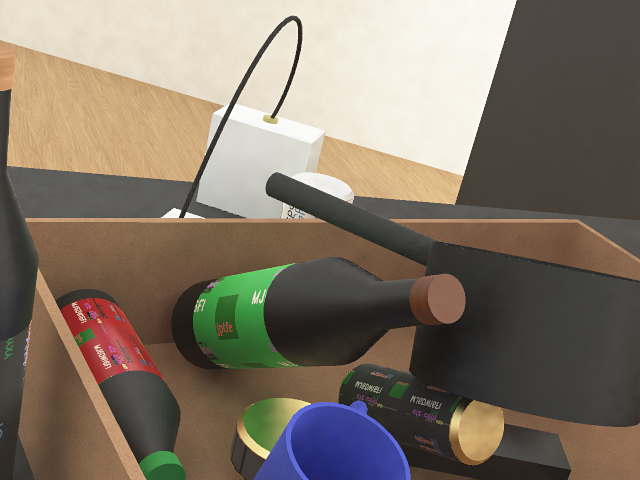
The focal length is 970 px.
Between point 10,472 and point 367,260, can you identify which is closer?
point 10,472

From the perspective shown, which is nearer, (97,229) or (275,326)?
(275,326)

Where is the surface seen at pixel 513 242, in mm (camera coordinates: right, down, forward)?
(199, 3, 994)

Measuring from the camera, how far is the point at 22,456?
0.672m

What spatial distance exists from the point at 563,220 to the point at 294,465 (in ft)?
1.915

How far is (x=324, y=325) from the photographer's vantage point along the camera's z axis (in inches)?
25.23

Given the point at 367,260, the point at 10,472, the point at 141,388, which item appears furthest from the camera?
the point at 367,260

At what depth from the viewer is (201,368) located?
820 millimetres

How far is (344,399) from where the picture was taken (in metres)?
0.755

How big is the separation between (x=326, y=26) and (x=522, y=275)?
3.180 metres

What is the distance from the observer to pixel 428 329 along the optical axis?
2.186 feet

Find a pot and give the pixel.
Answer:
(511, 322)

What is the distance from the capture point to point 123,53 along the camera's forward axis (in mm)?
3915

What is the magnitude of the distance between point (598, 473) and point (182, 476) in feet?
1.222

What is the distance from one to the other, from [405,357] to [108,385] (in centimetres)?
34.4

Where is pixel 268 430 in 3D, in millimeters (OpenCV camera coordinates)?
(-37, 138, 699)

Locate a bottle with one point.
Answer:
(304,314)

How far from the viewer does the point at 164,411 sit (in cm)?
65.6

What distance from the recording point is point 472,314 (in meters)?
0.632
